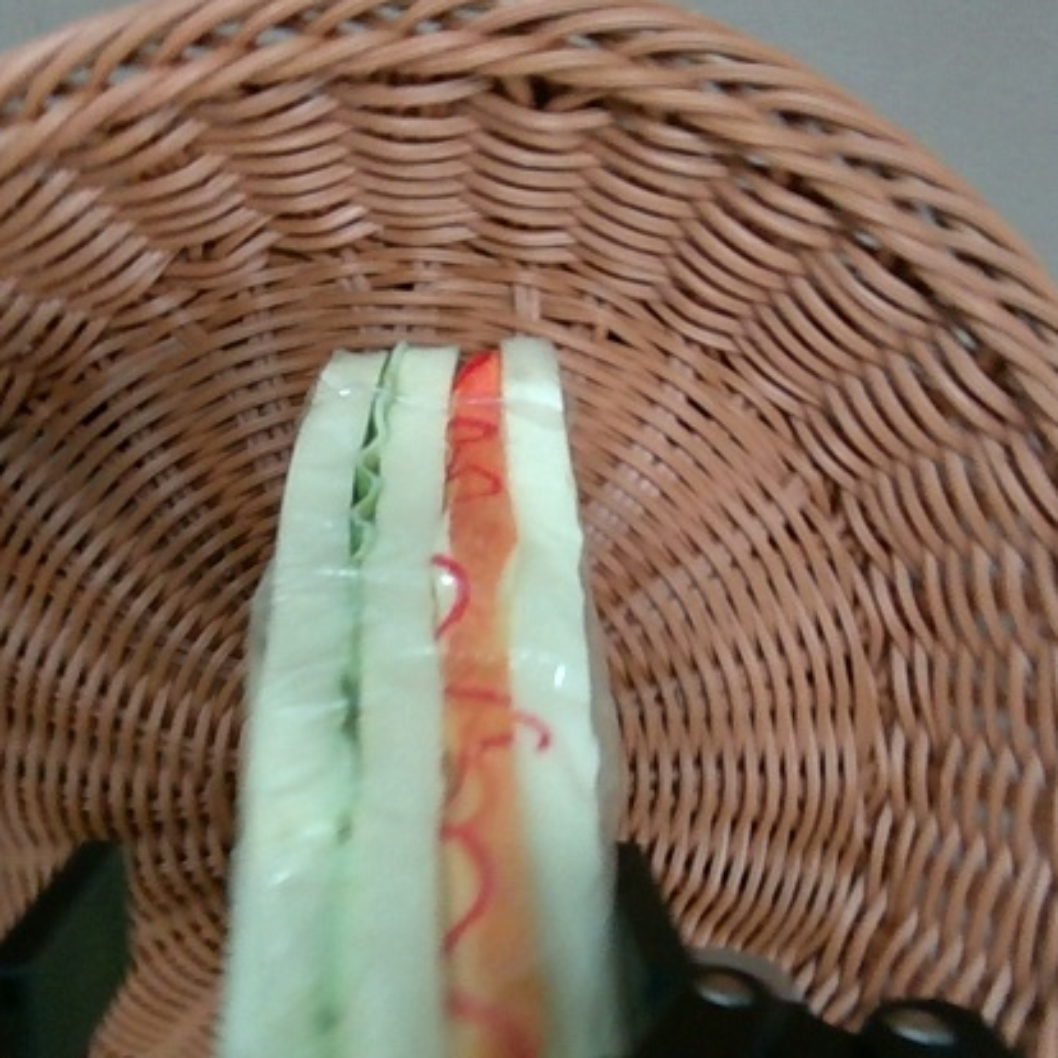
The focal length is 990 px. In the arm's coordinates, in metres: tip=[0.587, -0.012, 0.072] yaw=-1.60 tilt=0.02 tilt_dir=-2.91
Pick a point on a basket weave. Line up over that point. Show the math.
Basket weave: pixel (844, 568)
Going straight down, the gripper lands at: (367, 874)
Offset right in the picture ≈ 0.102 m
Offset up in the picture ≈ 0.038 m
Picture right, in the arm's axes = (cos(yaw), sin(yaw)) = (cos(-1.60), sin(-1.60)) = (-0.029, -1.000)
Picture up, in the arm's axes = (-sin(yaw), cos(yaw)) = (1.000, -0.029)
Move = offset right × picture right + offset up × picture up = 0.102 × (-0.029, -1.000) + 0.038 × (1.000, -0.029) = (0.035, -0.103) m
Target = tip + move = (0.587, -0.012) + (0.035, -0.103) = (0.622, -0.115) m
Length of the move = √(0.035² + (-0.103)²) = 0.109 m
Already lined up (within 0.02 m)? 0.109 ≥ 0.02, so no
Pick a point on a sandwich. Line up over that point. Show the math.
Sandwich: pixel (420, 775)
Going straight down, the gripper lands at: (367, 874)
Offset right in the picture ≈ 0.009 m
Offset up in the picture ≈ 0.025 m
Picture right, in the arm's axes = (cos(yaw), sin(yaw)) = (cos(-1.60), sin(-1.60)) = (-0.029, -1.000)
Picture up, in the arm's axes = (-sin(yaw), cos(yaw)) = (1.000, -0.029)
Move = offset right × picture right + offset up × picture up = 0.009 × (-0.029, -1.000) + 0.025 × (1.000, -0.029) = (0.025, -0.010) m
Target = tip + move = (0.587, -0.012) + (0.025, -0.010) = (0.612, -0.022) m
Length of the move = √(0.025² + (-0.010)²) = 0.027 m
Already lined up (within 0.02 m)? 0.027 ≥ 0.02, so no
